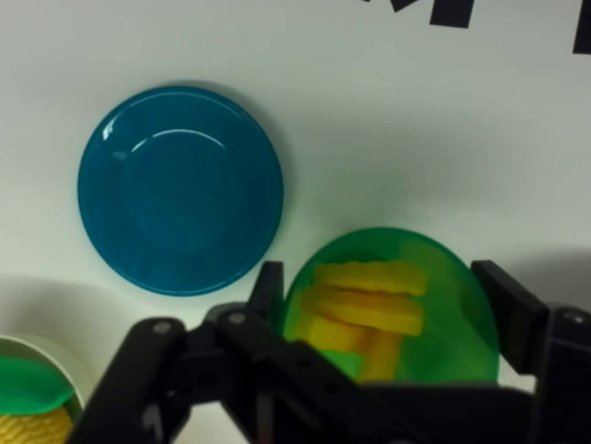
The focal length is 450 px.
In this image, the depth of the pale bowl located at x=53, y=352 is roughly 8.0 inches.
The depth of pixel x=111, y=365 is 3.9 inches.
The distance between the camera and pixel x=263, y=256 comes out to 8.5 inches.
Depth-wise, the blue dish located at x=181, y=191 exceeds pixel x=516, y=351 by 3.4 inches.
Measured in 3D, the distance from pixel x=516, y=351 to the pale bowl located at x=53, y=352 is 7.5 inches.
The depth of pixel x=30, y=377 is 7.5 inches.
